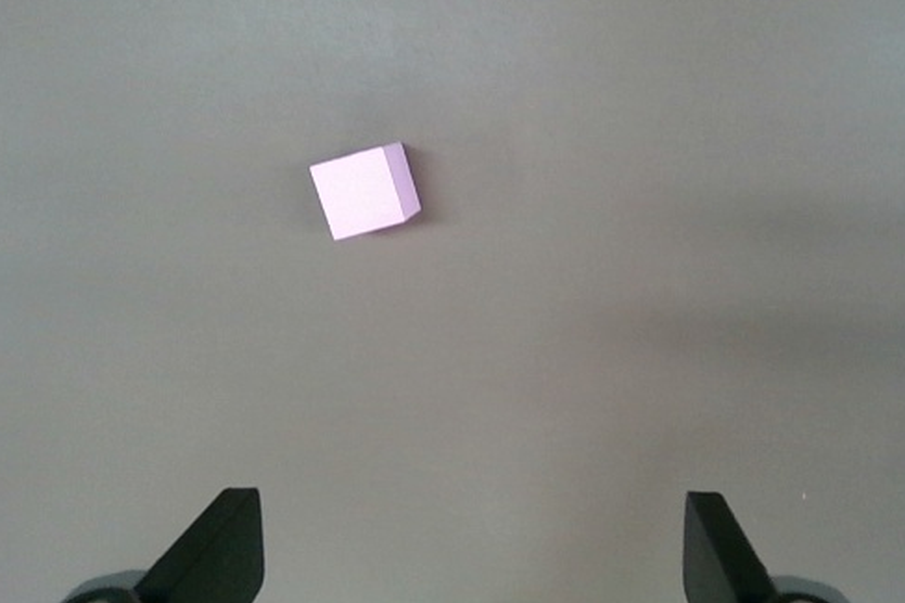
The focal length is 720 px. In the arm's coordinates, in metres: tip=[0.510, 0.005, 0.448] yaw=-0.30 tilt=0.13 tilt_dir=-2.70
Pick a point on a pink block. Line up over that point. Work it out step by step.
Pink block: pixel (366, 188)
Spot straight below the gripper: (557, 241)
Offset right in the picture ≈ -0.144 m
Offset up in the picture ≈ 0.051 m
Picture right, in the arm's axes = (cos(yaw), sin(yaw)) = (cos(-0.30), sin(-0.30)) = (0.955, -0.296)
Picture up, in the arm's axes = (-sin(yaw), cos(yaw)) = (0.296, 0.955)
Move = offset right × picture right + offset up × picture up = -0.144 × (0.955, -0.296) + 0.051 × (0.296, 0.955) = (-0.122, 0.091) m
New position = tip + move = (0.510, 0.005) + (-0.122, 0.091) = (0.388, 0.096) m
Length of the move = √((-0.122)² + 0.091²) = 0.152 m
Lined up to begin with (within 0.02 m)? 0.152 ≥ 0.02, so no
